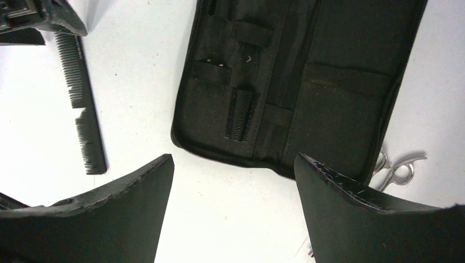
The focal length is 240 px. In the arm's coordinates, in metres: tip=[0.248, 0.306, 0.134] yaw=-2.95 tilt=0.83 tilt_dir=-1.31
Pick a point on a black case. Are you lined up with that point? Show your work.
Black case: pixel (296, 62)
Where the gripper would land if it went straight down: (242, 142)
Offset right in the image: about 0.057 m
Offset up in the image: about 0.085 m
Image right, in the arm's axes = (cos(yaw), sin(yaw)) = (cos(-2.95), sin(-2.95)) = (-0.982, -0.190)
Image up, in the arm's axes = (-sin(yaw), cos(yaw)) = (0.190, -0.982)
Move = offset right * image right + offset up * image up = 0.057 * (-0.982, -0.190) + 0.085 * (0.190, -0.982) = (-0.040, -0.094) m
Goal = tip + move = (0.248, 0.306) + (-0.040, -0.094) = (0.208, 0.212) m
Distance to move = sqrt((-0.040)^2 + (-0.094)^2) = 0.102 m
Lined up (within 0.02 m)? 0.102 >= 0.02, so no
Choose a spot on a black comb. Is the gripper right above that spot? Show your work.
Black comb: pixel (68, 42)
Where the gripper would land if it went straight down: (242, 142)
Offset right in the image: about -0.197 m
Offset up in the image: about 0.114 m
Image right, in the arm's axes = (cos(yaw), sin(yaw)) = (cos(-2.95), sin(-2.95)) = (-0.982, -0.190)
Image up, in the arm's axes = (-sin(yaw), cos(yaw)) = (0.190, -0.982)
Move = offset right * image right + offset up * image up = -0.197 * (-0.982, -0.190) + 0.114 * (0.190, -0.982) = (0.215, -0.075) m
Goal = tip + move = (0.248, 0.306) + (0.215, -0.075) = (0.463, 0.231) m
Distance to move = sqrt(0.215^2 + (-0.075)^2) = 0.228 m
Lined up (within 0.02 m)? 0.228 >= 0.02, so no
